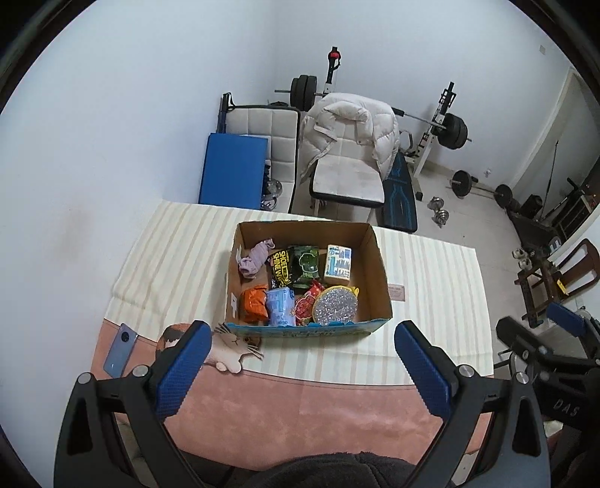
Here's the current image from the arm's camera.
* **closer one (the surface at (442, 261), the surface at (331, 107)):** The surface at (442, 261)
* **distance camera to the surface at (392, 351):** 496 millimeters
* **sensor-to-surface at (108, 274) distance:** 493 millimeters
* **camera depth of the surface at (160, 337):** 471 millimeters
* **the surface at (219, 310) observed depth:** 529 millimeters
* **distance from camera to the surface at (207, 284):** 563 millimeters
